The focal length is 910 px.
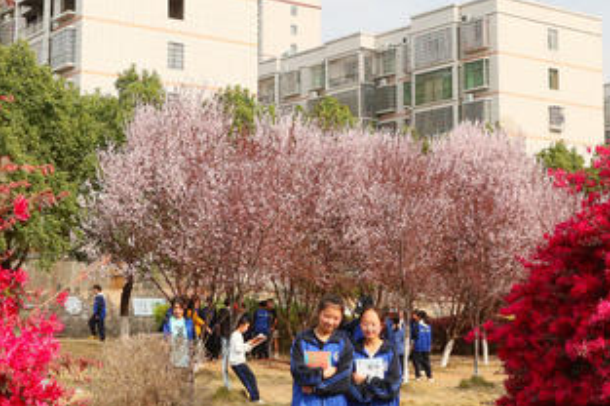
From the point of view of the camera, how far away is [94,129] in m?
30.5

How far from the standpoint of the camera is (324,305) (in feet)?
25.6

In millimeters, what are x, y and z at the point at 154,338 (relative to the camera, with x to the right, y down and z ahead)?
(-2116, 1911, 12741)

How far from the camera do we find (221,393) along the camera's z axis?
49.3 feet

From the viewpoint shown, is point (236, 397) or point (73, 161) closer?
point (236, 397)

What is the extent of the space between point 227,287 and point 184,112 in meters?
13.4

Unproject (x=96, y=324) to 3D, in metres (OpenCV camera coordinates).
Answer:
(-6.95, 4.07, 29.93)

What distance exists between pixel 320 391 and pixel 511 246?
18280mm

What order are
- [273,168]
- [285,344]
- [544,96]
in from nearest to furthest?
[273,168]
[285,344]
[544,96]

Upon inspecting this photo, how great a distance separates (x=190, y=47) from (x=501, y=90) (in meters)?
19.9

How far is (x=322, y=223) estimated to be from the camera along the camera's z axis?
25937 millimetres

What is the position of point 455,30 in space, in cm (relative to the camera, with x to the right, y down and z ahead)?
(938, -1092, 5881)

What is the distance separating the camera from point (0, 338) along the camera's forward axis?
260cm

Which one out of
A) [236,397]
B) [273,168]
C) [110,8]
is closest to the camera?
[236,397]

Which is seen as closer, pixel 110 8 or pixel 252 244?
pixel 252 244

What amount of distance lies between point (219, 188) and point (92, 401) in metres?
9.04

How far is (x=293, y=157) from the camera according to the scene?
26085 millimetres

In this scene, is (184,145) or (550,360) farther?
(184,145)

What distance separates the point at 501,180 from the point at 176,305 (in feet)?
51.2

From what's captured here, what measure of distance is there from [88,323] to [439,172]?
45.5 ft

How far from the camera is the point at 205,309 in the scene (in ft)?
70.5

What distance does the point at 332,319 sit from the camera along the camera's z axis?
303 inches

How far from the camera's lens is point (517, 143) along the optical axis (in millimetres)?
38878
